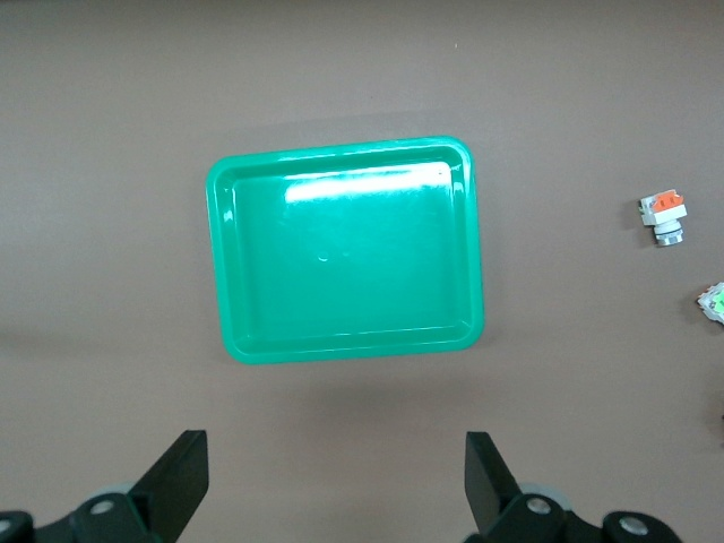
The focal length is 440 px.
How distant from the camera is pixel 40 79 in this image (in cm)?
56.9

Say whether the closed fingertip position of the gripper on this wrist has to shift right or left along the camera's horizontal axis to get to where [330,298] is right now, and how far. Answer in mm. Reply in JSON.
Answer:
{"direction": "left", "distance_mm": 35}

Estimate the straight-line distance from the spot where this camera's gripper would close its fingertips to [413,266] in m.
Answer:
0.415

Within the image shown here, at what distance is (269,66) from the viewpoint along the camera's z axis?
55.3 cm

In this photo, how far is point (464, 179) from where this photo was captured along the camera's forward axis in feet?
1.728

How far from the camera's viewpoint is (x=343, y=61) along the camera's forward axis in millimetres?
548

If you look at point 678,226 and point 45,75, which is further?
point 45,75

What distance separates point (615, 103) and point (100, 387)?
773 millimetres

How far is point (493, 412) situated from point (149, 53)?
0.646m

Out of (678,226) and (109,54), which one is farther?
(109,54)

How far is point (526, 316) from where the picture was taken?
0.565 metres

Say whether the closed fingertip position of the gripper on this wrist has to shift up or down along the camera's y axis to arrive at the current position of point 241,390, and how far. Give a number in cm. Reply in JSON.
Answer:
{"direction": "down", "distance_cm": 9.3}

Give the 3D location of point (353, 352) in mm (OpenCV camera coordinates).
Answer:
(-15, 96, 553)

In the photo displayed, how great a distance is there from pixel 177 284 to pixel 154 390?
152 millimetres

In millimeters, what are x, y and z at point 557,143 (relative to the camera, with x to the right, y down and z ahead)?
(239, -166, 544)

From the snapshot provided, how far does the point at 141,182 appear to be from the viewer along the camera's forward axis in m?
0.575

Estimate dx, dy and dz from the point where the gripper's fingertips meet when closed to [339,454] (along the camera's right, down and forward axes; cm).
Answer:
(-2.4, 17.9, 42.9)

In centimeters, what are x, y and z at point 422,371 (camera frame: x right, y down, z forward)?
(7.5, 12.5, 57.8)

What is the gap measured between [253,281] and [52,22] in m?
0.421

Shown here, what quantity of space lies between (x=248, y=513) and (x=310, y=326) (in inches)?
11.08

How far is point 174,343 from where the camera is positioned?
0.592 m

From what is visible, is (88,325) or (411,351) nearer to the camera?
(411,351)

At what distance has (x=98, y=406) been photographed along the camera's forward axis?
0.606m

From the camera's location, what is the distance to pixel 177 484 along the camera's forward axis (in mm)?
126

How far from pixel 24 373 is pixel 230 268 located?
1.118 ft
